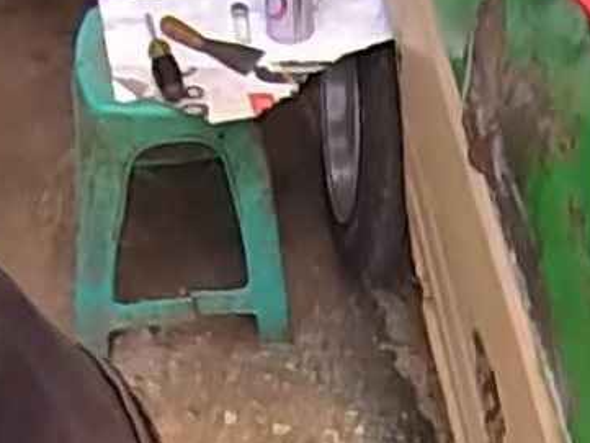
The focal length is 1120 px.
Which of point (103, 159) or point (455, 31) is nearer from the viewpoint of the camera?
point (103, 159)

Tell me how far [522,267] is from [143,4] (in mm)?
721

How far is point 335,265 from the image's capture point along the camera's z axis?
1757mm

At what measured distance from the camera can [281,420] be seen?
1.606 meters

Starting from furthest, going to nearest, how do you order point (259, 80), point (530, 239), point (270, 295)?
point (270, 295), point (259, 80), point (530, 239)

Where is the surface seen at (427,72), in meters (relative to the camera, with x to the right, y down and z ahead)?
(0.161, -0.181, 1.354)

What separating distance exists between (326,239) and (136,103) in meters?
0.534

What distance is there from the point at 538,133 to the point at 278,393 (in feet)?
2.720

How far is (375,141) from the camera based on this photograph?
1.560 meters

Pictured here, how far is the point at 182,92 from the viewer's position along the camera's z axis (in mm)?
1375

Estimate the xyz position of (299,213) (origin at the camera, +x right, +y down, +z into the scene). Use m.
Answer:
(0.008, -0.014, 1.902)

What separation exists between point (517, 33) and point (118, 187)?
0.585 m

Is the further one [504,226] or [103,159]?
[103,159]

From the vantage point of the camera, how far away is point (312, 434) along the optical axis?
1596mm

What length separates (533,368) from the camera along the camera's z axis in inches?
37.94

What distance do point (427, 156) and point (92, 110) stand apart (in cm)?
41.6

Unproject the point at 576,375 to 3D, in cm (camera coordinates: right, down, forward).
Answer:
(21.5, 11.7, 86.9)

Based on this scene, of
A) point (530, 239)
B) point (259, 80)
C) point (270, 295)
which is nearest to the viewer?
point (530, 239)

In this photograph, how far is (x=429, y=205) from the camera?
1.302m

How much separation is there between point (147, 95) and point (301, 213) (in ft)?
1.860

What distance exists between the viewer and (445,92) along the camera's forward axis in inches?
50.97

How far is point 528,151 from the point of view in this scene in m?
0.953

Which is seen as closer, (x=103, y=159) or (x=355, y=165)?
(x=103, y=159)
